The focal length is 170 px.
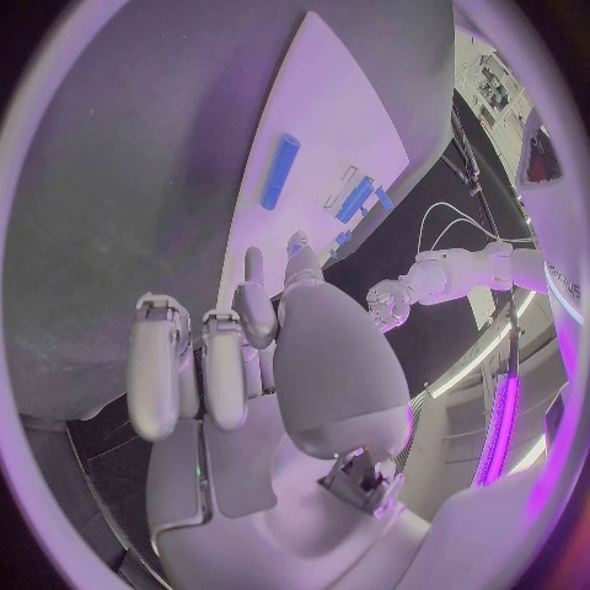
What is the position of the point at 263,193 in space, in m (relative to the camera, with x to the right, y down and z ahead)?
(-0.020, -0.065, 0.122)

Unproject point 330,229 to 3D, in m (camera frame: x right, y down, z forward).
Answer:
(0.077, -0.099, 0.297)

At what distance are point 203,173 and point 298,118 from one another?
70 millimetres

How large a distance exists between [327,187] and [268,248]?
0.097 meters

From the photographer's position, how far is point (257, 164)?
10.3 cm

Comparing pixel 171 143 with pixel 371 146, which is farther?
pixel 371 146

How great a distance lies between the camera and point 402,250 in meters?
0.668

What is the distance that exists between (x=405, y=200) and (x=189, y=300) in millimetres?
855

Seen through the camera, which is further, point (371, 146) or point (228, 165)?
point (371, 146)

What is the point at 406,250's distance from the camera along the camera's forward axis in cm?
65.6

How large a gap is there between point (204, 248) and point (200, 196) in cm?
5.1

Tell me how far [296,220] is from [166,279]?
15.8cm

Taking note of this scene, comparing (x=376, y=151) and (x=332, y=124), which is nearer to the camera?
(x=332, y=124)

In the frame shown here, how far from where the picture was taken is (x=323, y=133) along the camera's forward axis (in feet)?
0.361

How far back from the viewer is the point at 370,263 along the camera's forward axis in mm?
797

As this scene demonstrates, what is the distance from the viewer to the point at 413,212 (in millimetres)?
593

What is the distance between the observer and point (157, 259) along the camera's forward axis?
0.108 metres

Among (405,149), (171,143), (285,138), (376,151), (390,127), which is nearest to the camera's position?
(171,143)

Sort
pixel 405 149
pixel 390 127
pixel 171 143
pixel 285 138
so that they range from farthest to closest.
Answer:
1. pixel 405 149
2. pixel 390 127
3. pixel 285 138
4. pixel 171 143

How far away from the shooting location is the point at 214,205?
0.113m

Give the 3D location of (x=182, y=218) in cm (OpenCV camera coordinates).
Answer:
(-7.7, -4.4, 10.0)

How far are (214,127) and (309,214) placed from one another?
6.18 inches

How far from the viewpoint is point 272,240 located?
204 millimetres
